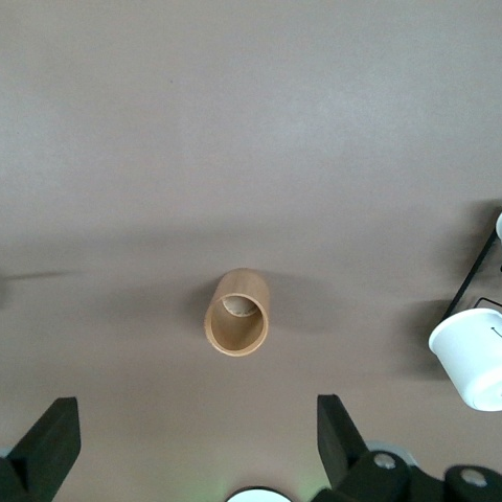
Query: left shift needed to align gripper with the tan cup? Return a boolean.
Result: False
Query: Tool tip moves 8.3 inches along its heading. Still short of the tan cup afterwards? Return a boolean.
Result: True
